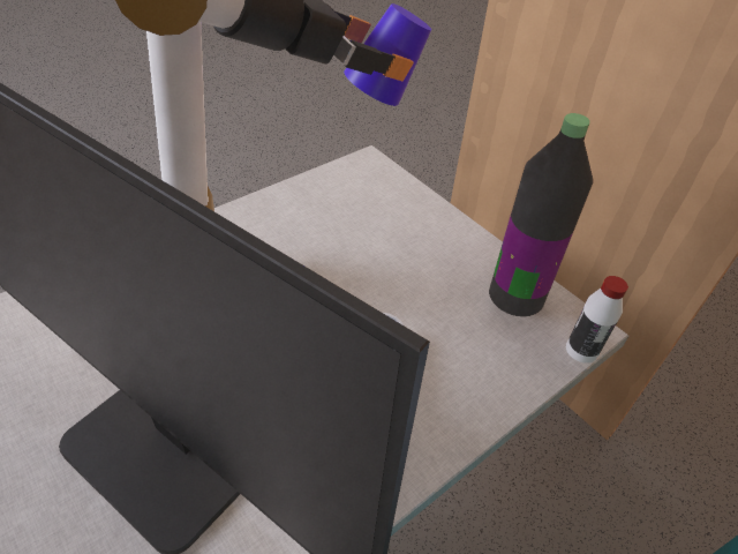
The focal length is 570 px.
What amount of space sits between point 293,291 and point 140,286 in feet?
0.617

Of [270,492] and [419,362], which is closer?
[419,362]

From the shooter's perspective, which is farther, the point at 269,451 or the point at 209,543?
the point at 209,543

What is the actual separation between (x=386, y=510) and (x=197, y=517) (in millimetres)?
352

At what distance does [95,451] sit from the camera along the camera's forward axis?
0.681m

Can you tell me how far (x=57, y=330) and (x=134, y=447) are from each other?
6.66 inches

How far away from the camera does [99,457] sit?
0.676m

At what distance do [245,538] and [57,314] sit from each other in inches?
12.81

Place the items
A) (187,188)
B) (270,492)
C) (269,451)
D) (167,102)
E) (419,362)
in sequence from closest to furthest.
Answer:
(419,362), (269,451), (270,492), (167,102), (187,188)

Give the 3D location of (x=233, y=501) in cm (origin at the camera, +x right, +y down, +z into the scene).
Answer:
(-15.5, 25.7, 65.5)

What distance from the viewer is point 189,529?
62.4 centimetres

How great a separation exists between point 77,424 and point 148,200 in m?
0.497

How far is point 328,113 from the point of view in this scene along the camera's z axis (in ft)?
8.169

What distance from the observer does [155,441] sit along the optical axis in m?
0.694

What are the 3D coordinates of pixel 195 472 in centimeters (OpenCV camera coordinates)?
(-20.3, 22.8, 66.9)

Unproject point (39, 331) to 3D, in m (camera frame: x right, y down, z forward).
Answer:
(-0.467, 0.078, 0.812)

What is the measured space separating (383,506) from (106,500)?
425 millimetres

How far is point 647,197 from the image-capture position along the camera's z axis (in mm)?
1074

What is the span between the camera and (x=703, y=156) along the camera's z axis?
96.0 centimetres

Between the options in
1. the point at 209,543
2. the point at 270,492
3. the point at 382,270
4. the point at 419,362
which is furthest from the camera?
the point at 382,270

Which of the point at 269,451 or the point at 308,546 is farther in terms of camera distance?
the point at 308,546

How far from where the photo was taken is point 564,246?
2.575 ft

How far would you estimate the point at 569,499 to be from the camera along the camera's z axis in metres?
1.335
